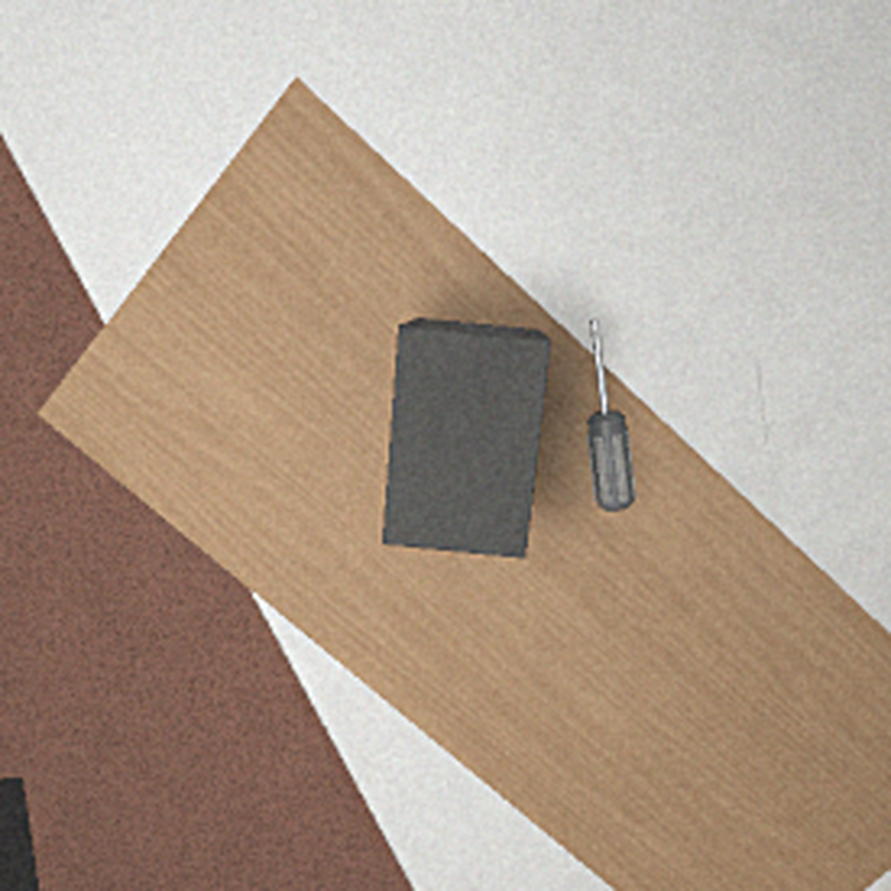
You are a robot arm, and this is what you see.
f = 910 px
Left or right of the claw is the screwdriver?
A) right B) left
A) right
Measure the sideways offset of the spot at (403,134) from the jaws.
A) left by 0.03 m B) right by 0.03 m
A) left by 0.03 m
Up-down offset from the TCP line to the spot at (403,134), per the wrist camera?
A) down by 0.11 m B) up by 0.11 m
B) up by 0.11 m
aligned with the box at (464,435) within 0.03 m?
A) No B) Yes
B) Yes
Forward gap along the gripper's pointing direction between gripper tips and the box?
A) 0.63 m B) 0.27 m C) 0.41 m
B) 0.27 m
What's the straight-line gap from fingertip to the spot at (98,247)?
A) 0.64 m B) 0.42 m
B) 0.42 m
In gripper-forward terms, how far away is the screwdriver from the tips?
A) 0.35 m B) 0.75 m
A) 0.35 m
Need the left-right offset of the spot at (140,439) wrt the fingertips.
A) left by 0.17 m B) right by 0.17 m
A) left by 0.17 m
